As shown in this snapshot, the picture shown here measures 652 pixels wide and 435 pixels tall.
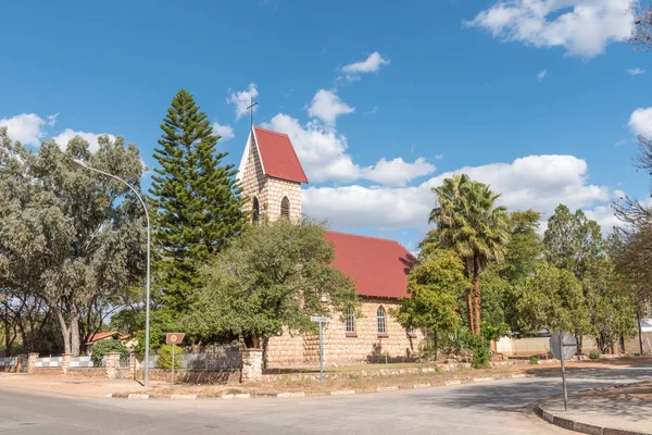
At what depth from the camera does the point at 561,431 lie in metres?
10.4

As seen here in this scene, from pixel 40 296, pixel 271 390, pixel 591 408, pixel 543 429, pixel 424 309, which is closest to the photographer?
pixel 543 429

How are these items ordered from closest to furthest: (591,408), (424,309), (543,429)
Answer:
(543,429), (591,408), (424,309)

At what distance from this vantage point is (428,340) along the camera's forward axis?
40.2 m

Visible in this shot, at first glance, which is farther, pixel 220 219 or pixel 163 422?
pixel 220 219

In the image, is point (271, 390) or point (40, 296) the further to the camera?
point (40, 296)

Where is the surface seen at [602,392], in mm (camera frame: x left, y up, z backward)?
(-8031, -5065, -16281)

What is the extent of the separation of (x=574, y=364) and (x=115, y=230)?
2965 centimetres

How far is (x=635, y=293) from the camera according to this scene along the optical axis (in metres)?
17.0

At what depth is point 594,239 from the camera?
4444 cm

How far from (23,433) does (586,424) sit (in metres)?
10.7

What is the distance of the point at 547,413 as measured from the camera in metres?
12.0

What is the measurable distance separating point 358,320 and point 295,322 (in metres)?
15.0

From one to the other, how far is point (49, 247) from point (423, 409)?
94.4 feet

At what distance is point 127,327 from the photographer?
58.5 m

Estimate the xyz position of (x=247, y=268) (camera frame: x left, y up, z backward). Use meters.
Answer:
(3.37, -2.16, -23.97)

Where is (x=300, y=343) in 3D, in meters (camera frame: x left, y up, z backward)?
(1.64, -8.08, -36.09)

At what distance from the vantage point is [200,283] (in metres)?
32.8

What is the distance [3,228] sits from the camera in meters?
32.5

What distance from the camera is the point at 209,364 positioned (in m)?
24.4

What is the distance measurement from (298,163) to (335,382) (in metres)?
22.3

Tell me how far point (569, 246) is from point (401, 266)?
1391 cm

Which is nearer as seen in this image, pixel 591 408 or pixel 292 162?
pixel 591 408
